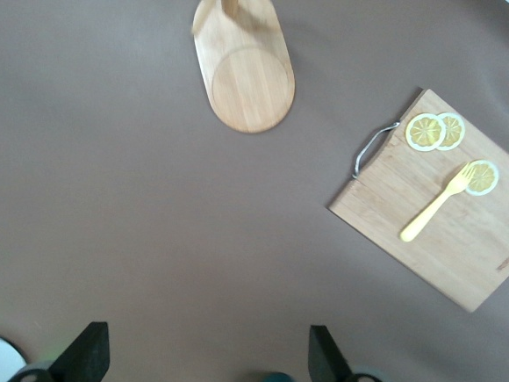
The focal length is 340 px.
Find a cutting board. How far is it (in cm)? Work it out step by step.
Pixel: (242, 54)
Opposite edges: (202, 73), (287, 51)
Span in pixels = √((287 - 202)² + (73 - 51)²) = 88 px
Real span ≈ 13.6 cm
Depth = focal length × real span / span in pixels = 340 × 13.6 / 88 = 52.5 cm
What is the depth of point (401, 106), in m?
0.547
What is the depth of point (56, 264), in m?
0.613
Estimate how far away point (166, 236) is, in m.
0.599
